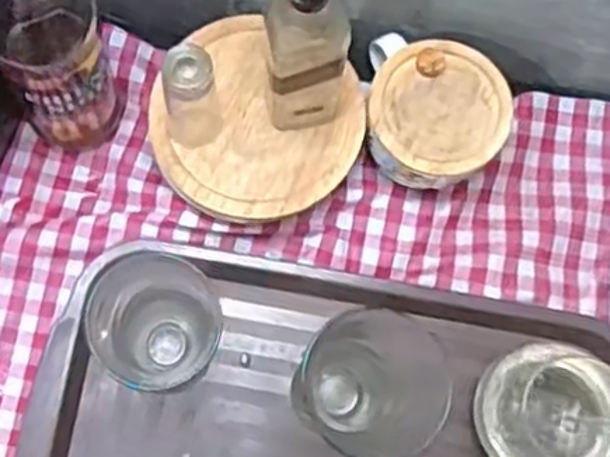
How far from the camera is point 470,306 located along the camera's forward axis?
0.65 metres

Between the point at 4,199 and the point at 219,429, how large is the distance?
231 mm

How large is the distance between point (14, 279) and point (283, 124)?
0.747 feet

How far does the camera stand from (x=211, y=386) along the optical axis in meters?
0.63

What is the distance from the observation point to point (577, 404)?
598 millimetres

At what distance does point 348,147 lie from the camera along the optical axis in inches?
24.25

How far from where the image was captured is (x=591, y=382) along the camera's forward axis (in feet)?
1.95

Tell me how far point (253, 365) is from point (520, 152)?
0.26m

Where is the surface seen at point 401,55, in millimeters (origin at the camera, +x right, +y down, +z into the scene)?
(67, -124, 613)

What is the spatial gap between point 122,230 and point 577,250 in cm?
33.7

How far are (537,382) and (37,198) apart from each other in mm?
376

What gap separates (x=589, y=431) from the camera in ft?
1.97

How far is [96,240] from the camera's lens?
0.62 metres

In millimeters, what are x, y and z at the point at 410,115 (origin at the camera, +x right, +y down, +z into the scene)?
(72, -80, 611)

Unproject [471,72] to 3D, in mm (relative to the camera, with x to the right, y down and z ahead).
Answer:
(116, -112, 617)

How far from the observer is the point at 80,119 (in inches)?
24.39

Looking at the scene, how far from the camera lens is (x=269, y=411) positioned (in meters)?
0.63

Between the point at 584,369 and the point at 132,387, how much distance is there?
30.4 centimetres
